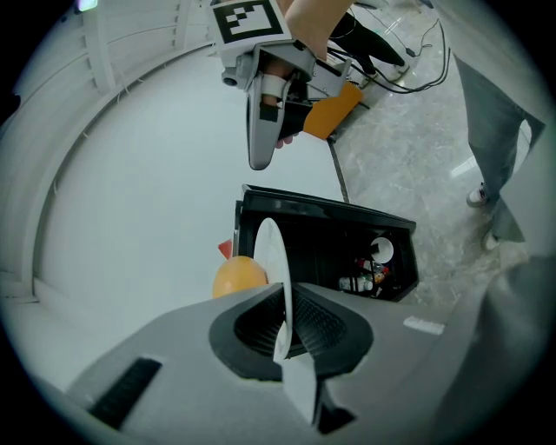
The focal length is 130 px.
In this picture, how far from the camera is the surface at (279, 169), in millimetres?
Maybe 967 millimetres.
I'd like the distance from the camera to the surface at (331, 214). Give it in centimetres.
Roughly 36.3 centimetres from the viewpoint.
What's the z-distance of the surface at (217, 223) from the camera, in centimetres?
About 69.8 centimetres from the camera.
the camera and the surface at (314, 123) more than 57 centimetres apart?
yes
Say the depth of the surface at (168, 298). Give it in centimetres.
The depth is 48.6 centimetres.
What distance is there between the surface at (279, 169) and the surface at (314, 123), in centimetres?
That's roughly 79.7 centimetres.
